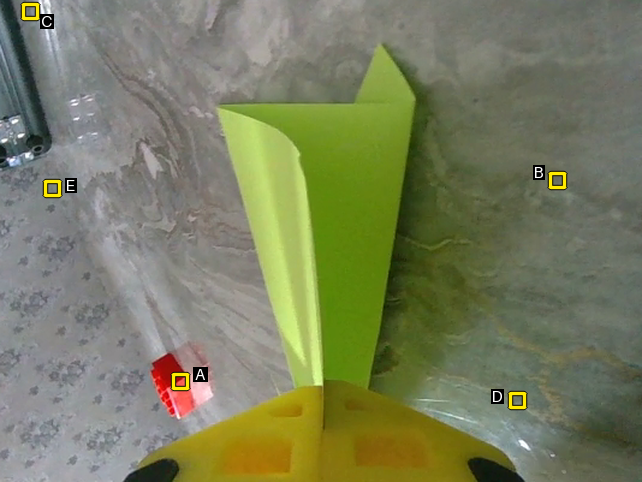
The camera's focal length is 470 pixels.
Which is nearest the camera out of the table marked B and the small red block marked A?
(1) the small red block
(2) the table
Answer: (2) the table
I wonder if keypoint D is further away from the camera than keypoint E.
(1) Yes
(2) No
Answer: (2) No
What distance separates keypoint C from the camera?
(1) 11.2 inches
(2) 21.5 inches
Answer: (1) 11.2 inches
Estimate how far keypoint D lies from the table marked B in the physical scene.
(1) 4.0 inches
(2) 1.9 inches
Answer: (2) 1.9 inches
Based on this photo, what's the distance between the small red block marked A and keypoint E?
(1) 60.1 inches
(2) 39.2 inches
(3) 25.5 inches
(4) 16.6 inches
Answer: (4) 16.6 inches
